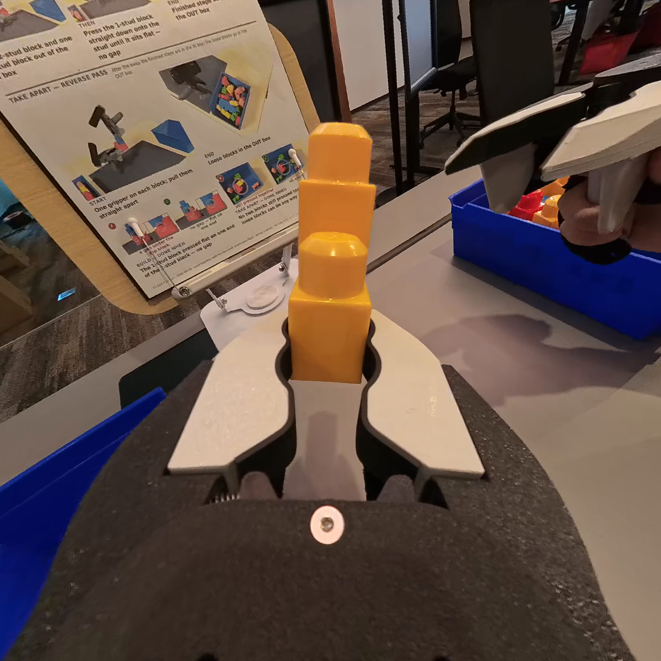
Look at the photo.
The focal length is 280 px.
[request] Is the grey table at (536, 411) at a shallower depth than the surface at (355, 56)?
[reply] yes
[request] Next, the distance between the grey table at (536, 411) and the instruction board at (136, 150). Answer in centimetres.
[reply] 50.6
[request] Of the surface at (31, 302) and the instruction board at (136, 150), is the latter farther from the camera?
[reply] no
[request] farther from camera: the surface at (214, 318) or the surface at (291, 241)?
[reply] surface at (214, 318)
[request] Which one is deeper in the image, the surface at (384, 333) or the surface at (570, 382)?
[reply] surface at (570, 382)
[request] is the surface at (157, 473) further away than 4 centimetres from cam
[reply] yes
[request] What is the distance between the surface at (570, 382) and the surface at (291, 241), measured point to point, in centimetres?
[reply] 36.9
